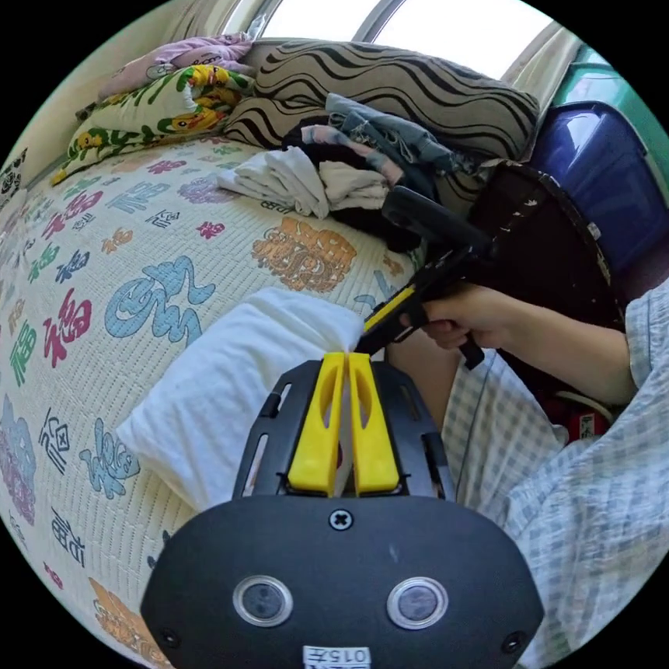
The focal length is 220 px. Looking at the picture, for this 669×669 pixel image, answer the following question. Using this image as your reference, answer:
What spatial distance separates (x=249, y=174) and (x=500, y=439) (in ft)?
2.020

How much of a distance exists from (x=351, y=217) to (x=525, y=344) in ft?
1.374

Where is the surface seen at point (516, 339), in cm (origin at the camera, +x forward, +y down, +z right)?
(17.4, 0.2, 18.4)

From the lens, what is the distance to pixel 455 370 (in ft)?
0.821

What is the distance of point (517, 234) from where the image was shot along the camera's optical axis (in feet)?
1.074

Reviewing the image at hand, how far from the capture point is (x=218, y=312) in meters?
0.262

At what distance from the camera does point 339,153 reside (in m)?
0.370

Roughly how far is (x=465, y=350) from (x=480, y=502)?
18.2 centimetres

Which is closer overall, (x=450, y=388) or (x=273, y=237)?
(x=450, y=388)

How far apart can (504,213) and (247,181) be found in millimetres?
594

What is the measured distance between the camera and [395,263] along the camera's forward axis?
44.8 centimetres

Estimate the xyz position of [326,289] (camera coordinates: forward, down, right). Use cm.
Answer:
(33.4, -7.0, -1.2)

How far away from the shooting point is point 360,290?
35.3 centimetres

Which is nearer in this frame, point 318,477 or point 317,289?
point 318,477

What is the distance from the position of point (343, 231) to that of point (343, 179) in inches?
4.39

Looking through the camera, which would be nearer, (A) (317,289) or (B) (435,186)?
(A) (317,289)

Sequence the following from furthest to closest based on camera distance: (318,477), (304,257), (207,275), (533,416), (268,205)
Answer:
(268,205) > (304,257) > (207,275) > (533,416) > (318,477)

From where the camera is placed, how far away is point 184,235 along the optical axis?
11.93 inches

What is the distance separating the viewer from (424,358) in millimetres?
274

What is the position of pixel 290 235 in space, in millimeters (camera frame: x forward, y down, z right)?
(375, -181, -82)

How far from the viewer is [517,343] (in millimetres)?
176

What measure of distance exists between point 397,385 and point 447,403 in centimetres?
19.7

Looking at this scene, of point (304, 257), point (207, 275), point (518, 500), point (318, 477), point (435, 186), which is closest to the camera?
point (318, 477)
